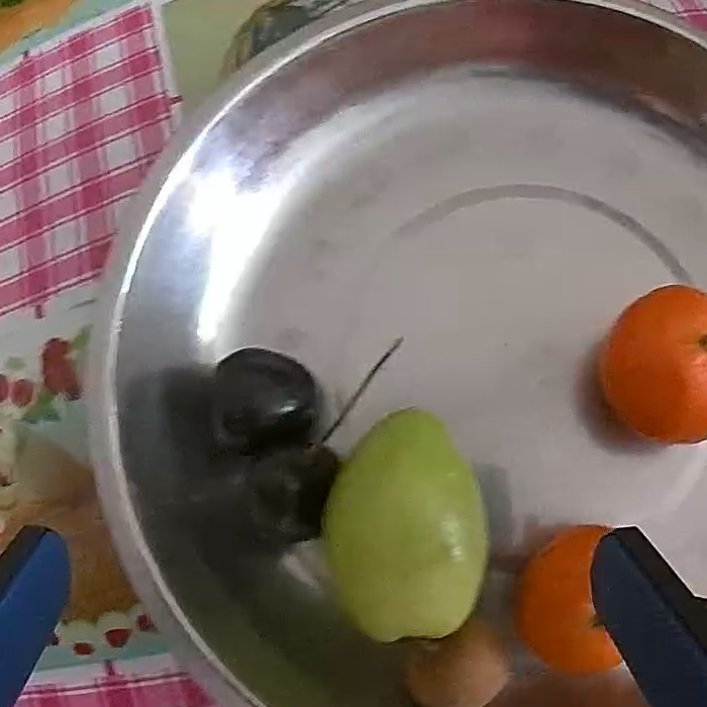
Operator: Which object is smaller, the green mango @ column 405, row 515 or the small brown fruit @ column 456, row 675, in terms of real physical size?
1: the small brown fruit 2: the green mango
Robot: 1
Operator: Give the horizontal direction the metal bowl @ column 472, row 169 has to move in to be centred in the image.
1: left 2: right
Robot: 1
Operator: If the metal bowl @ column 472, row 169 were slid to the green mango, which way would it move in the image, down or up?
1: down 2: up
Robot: 1
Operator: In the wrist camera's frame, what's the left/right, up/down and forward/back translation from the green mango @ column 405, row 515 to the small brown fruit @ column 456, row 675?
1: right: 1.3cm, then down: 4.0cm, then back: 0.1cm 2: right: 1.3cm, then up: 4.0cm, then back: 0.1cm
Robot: 1
